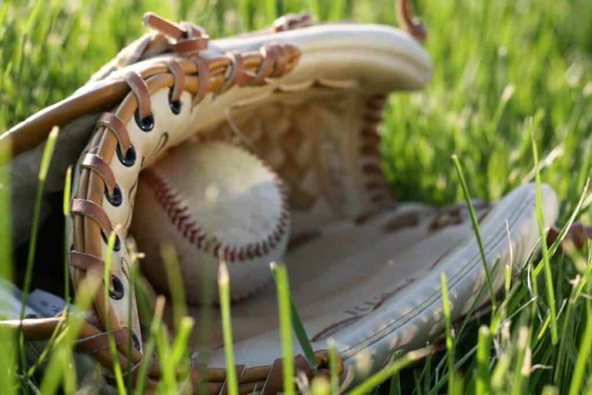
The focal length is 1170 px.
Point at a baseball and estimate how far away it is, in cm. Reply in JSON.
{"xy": [211, 217], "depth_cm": 54.8}
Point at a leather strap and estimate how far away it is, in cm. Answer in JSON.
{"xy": [178, 34], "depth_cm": 50.5}
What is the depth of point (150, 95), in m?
0.477
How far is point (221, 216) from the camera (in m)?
0.555
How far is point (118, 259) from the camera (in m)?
0.447
